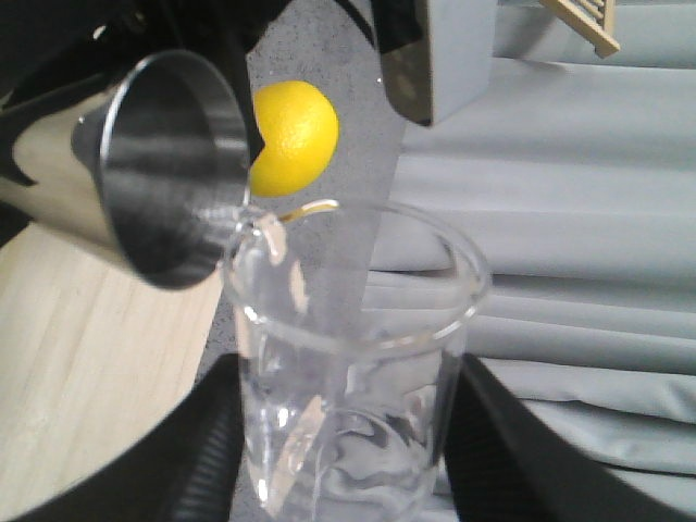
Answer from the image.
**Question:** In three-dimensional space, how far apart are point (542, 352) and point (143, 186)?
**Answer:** Estimated: 56.3cm.

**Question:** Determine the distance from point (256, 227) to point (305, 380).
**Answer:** Straight line: 4.4cm.

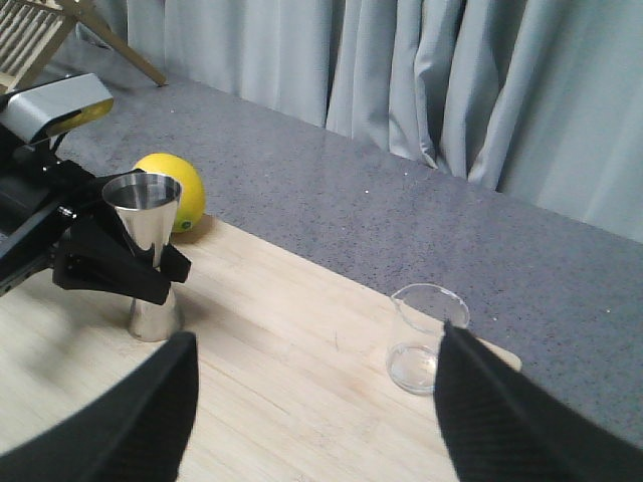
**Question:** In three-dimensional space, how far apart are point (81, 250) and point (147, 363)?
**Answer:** Estimated: 22.0cm.

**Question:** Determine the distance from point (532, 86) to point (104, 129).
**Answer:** Straight line: 57.8cm.

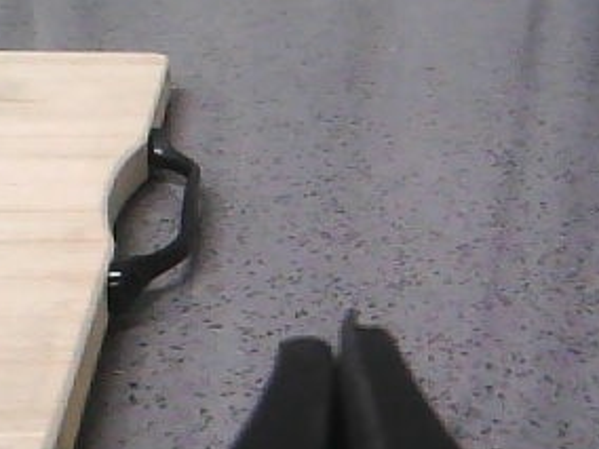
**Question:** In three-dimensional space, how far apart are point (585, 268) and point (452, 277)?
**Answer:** Estimated: 4.5cm.

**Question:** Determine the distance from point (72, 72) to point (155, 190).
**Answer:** Straight line: 9.1cm.

